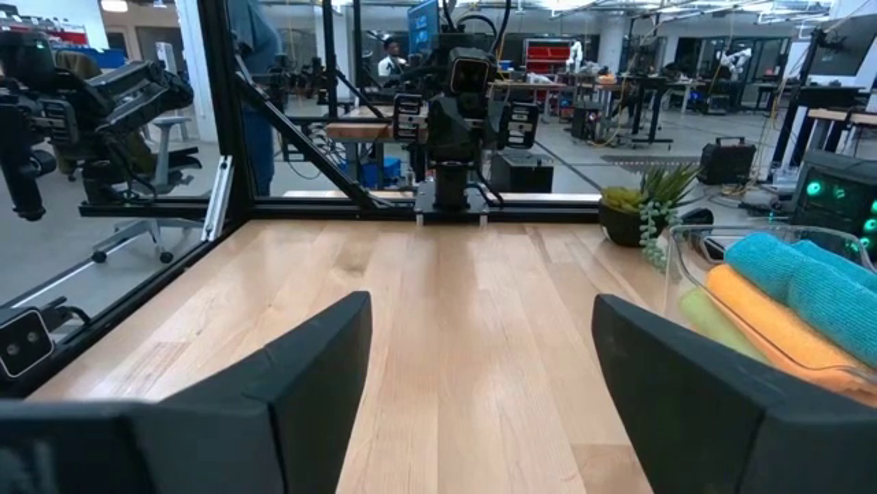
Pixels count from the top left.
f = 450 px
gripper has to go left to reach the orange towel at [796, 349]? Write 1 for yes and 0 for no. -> 0
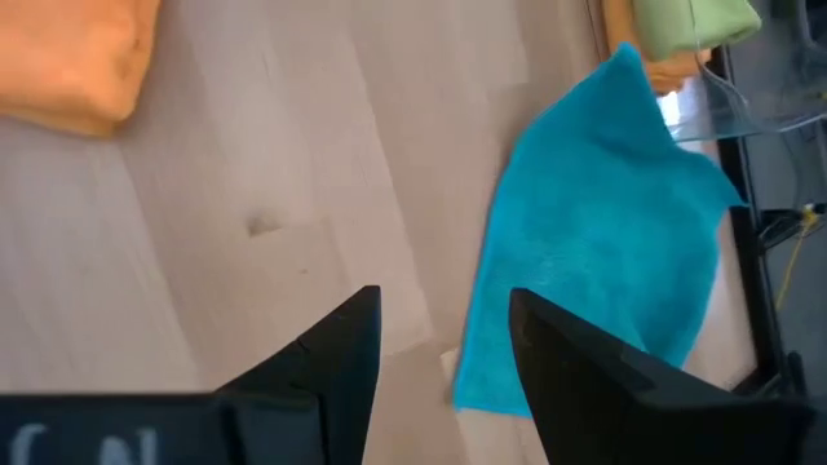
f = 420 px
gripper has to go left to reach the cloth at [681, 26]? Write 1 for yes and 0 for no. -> 0
